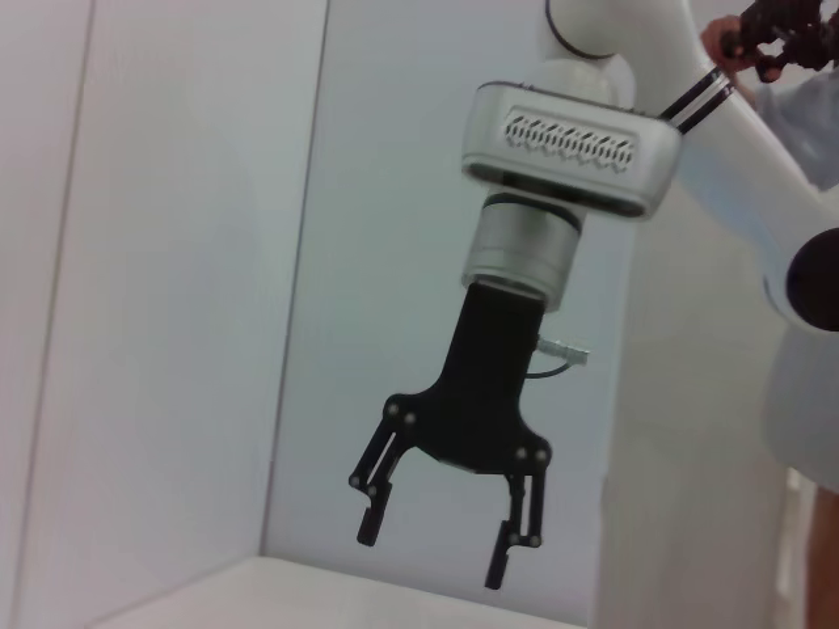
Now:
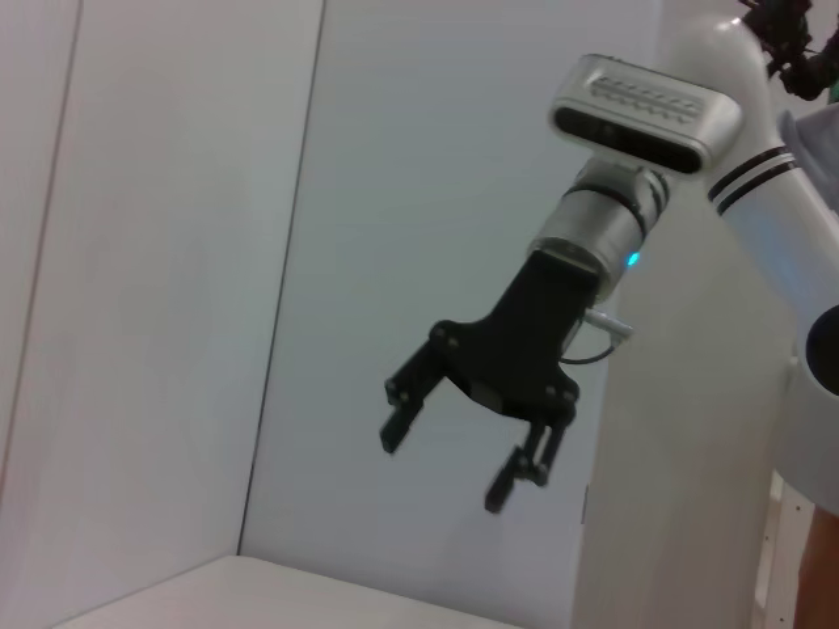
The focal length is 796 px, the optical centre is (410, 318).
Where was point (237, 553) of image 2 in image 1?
[260, 552]
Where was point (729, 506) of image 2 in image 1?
[747, 497]
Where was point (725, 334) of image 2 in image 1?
[738, 325]
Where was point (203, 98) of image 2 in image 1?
[215, 98]
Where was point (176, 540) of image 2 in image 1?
[198, 537]
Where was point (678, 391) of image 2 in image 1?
[692, 383]
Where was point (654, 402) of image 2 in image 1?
[669, 395]
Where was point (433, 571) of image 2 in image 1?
[453, 564]
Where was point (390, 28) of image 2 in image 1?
[396, 25]
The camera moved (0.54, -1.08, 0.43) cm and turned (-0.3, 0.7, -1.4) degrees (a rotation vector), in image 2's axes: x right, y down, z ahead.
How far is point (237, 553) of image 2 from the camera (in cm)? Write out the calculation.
Match in image 1: (260, 552)
Lens distortion: small
Corrected for the turn = (260, 552) rotated by (0.3, -0.7, 1.4) degrees = (245, 544)
Disparity in y = 544 - 553 = -9 px, too small to triangulate
Estimated depth ≈ 96.3 cm
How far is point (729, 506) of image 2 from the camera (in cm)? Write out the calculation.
Match in image 1: (747, 497)
Lens distortion: small
Corrected for the turn = (747, 497) rotated by (0.3, -0.7, 1.4) degrees = (731, 500)
Disparity in y = 500 - 506 = -6 px, too small to triangulate
Estimated depth ≈ 173.1 cm
